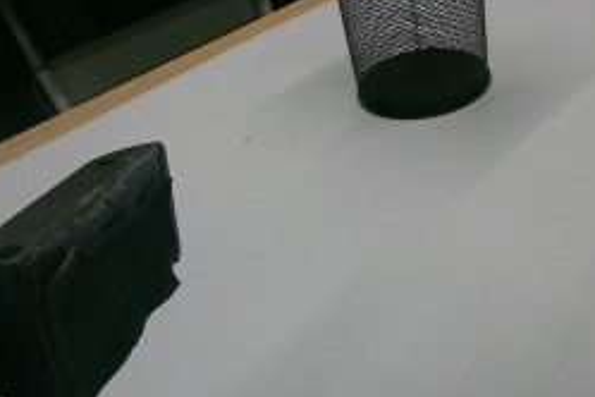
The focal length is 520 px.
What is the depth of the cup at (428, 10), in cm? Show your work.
Physical span ≈ 7.9 cm
Edges: (340, 10), (483, 10)
Span in pixels = 483 − 340 = 143 px
Distance from the camera = focal length × physical span ÷ span in pixels = 520 × 7.9 ÷ 143 = 28.7 cm
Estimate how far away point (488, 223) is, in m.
0.22
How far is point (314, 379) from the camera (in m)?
0.18
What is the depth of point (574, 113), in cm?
27.6
